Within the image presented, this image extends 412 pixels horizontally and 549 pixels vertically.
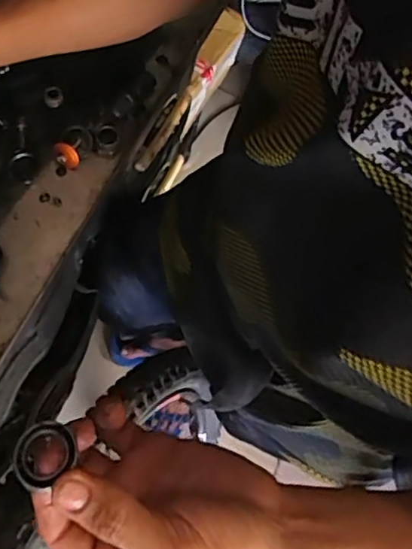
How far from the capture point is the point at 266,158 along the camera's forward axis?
353 millimetres

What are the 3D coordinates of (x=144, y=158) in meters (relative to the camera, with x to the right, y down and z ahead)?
(-0.076, -0.145, 0.693)

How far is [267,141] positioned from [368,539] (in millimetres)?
217

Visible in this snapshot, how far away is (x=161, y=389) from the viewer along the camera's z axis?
2.754 feet

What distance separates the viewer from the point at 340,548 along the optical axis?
0.35 meters

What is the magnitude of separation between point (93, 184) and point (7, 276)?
0.12m

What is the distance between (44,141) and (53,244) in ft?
0.35

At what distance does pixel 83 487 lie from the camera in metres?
0.29

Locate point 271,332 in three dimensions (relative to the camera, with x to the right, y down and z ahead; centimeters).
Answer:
(4.1, 3.4, 41.6)

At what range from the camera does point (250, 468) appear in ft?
1.19

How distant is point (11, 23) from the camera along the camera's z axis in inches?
15.99

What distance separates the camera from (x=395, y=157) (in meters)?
0.27

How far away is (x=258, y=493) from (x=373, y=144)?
197 millimetres

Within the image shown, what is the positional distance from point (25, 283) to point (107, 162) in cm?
14.6

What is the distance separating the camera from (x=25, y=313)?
53.3cm

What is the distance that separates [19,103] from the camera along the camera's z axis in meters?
0.56

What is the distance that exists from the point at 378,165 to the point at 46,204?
36.9 cm

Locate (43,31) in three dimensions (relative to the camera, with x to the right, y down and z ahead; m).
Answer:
(-0.130, -0.195, 0.420)
